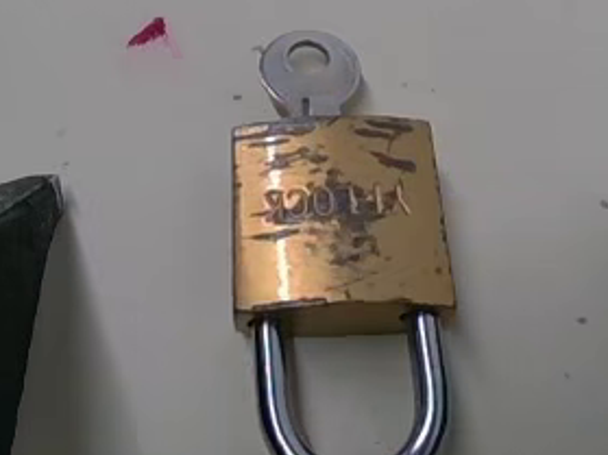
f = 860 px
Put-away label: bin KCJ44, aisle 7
Tell me the distance from the viewpoint to the spot at pixel (x=301, y=201). No need to be exact.
Answer:
Approx. 4 in.
Range to the small brass padlock at (x=338, y=242)? No need to be exact.
Answer:
Approx. 4 in.
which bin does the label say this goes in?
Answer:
KCJ44
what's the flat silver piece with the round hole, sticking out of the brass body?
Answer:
A key
What distance separates the spot at pixel (x=22, y=334) from the camera? No need to be exact.
Answer:
Approx. 4 in.
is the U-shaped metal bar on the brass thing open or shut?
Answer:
Shut
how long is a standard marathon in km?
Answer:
About 42.2 km
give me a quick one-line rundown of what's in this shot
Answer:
A worn brass padlock with a silver key in it lies on a pale, speckled surface, with a red mark nearby and a dark object at the left edge.
